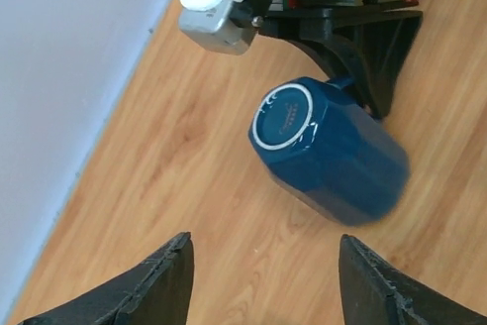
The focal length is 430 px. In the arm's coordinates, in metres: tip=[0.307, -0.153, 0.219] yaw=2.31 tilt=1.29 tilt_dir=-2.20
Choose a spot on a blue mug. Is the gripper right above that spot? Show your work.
Blue mug: pixel (336, 160)
Going straight down, the gripper lands at: (427, 296)
Error right in the picture ~ -0.023 m
Error up in the picture ~ 0.078 m
Picture right, in the arm's axes = (cos(yaw), sin(yaw)) = (cos(2.31), sin(2.31)) = (-0.674, 0.739)
Picture up, in the arm's axes = (-sin(yaw), cos(yaw)) = (-0.739, -0.674)
Move = error right * picture right + error up * picture up = -0.023 * (-0.674, 0.739) + 0.078 * (-0.739, -0.674) = (-0.042, -0.070) m
Goal = tip + move = (0.307, -0.153) + (-0.042, -0.070) = (0.265, -0.223) m
Length of the move = sqrt((-0.042)**2 + (-0.070)**2) = 0.082 m
Lined up (within 0.02 m)? 0.082 >= 0.02, so no
